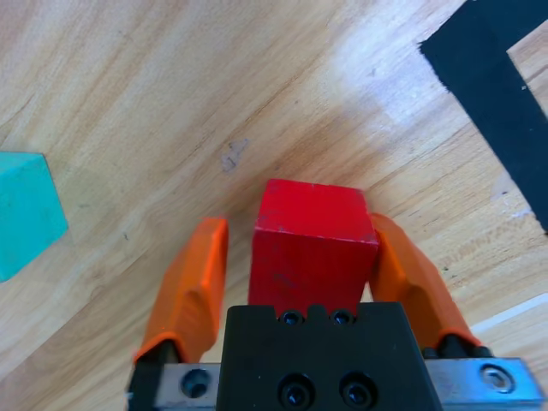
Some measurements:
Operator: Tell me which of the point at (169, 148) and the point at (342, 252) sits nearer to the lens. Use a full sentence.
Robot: The nearer to the camera, of the point at (169, 148) and the point at (342, 252), is the point at (342, 252).
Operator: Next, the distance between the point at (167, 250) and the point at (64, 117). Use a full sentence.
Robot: The distance of the point at (167, 250) from the point at (64, 117) is about 74 mm.
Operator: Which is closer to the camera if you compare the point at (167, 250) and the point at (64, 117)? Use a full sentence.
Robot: For the point at (167, 250) versus the point at (64, 117), closer to the camera is the point at (64, 117).
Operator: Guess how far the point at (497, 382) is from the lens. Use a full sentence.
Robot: Looking through the camera, the point at (497, 382) is about 70 mm away.
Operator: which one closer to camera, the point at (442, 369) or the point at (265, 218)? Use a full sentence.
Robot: Between the point at (442, 369) and the point at (265, 218), the one that comes first in depth is the point at (442, 369).
